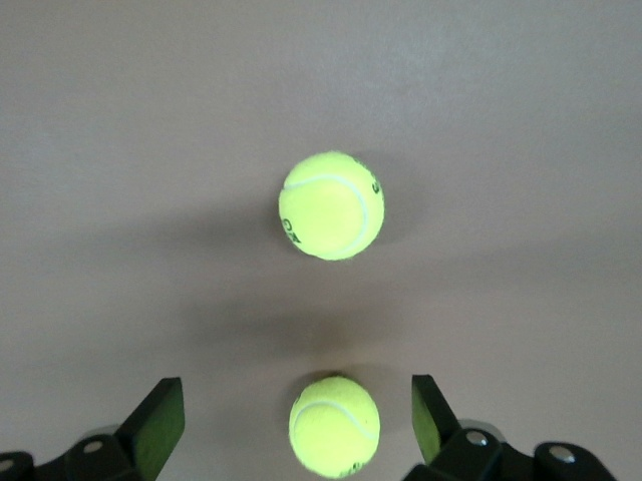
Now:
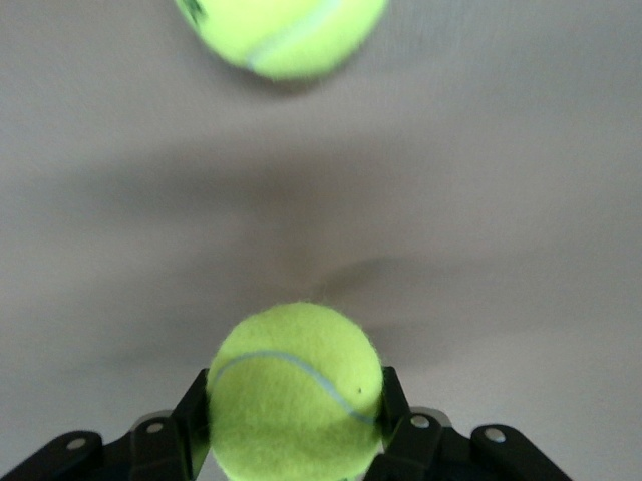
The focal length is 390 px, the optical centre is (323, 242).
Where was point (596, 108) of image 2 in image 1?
[492, 266]
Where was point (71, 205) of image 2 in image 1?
[203, 302]
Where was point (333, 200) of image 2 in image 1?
[349, 307]
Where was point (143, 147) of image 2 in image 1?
[248, 274]
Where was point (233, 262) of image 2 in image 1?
[290, 338]
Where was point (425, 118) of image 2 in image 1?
[400, 267]
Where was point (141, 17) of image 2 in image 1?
[257, 214]
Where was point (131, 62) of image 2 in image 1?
[248, 234]
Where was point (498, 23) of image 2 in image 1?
[437, 224]
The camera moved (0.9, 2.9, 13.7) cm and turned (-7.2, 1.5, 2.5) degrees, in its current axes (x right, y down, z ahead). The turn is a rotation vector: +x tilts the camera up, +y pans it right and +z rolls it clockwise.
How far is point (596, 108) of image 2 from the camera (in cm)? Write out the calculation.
Same point in image 1: (492, 266)
Lens distortion: small
Corrected for the turn = (492, 266) rotated by (7.2, -1.5, -2.5) degrees = (480, 210)
Disparity in x = 480 - 596 = -116 px
Pixels from centre = 480 - 323 = 157 px
Depth = (focal length × move right - pixels from centre × move ahead) / disparity = (390 × 0.9 - 157 × 13.7) / (-116) = (351 - 2150.9) / (-116) = -1799.9 / (-116) = 15.5 cm
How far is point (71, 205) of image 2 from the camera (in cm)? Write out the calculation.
Same point in image 1: (203, 302)
Lens distortion: small
Corrected for the turn = (203, 302) rotated by (7.2, -1.5, -2.5) degrees = (195, 258)
Disparity in x = 195 - 71 = 124 px
Pixels from centre = 195 - 323 = -128 px
Depth = (focal length × move right - pixels from centre × move ahead) / disparity = (390 × 0.9 - (-128) × 13.7) / 124 = (351 - (-1753.6)) / 124 = 2104.6 / 124 = 17.0 cm
